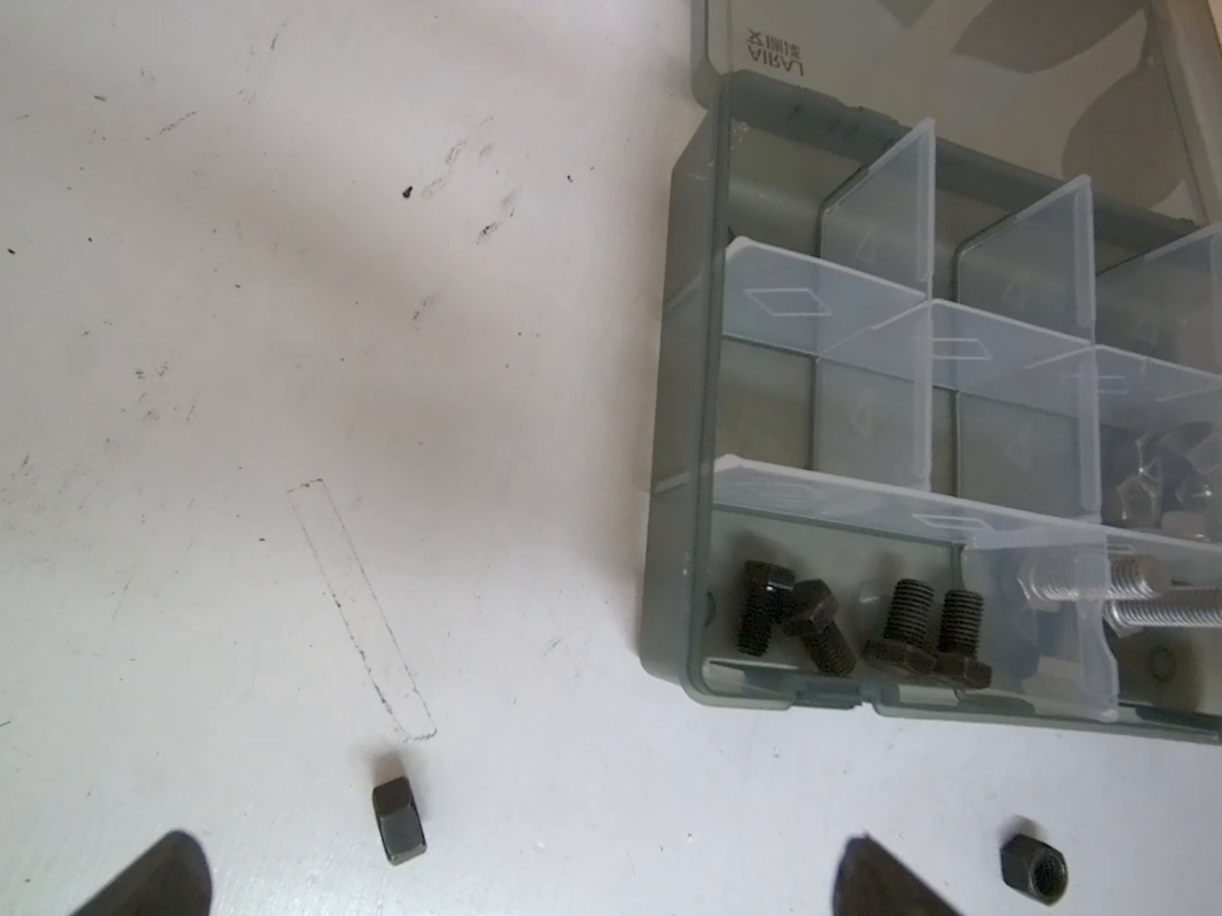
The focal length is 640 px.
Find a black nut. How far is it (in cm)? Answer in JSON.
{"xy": [1033, 869], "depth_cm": 25.3}
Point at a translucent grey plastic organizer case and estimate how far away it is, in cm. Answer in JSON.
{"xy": [856, 277], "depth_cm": 20.6}
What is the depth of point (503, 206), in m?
0.24
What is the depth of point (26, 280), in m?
0.20
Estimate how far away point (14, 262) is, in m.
0.20
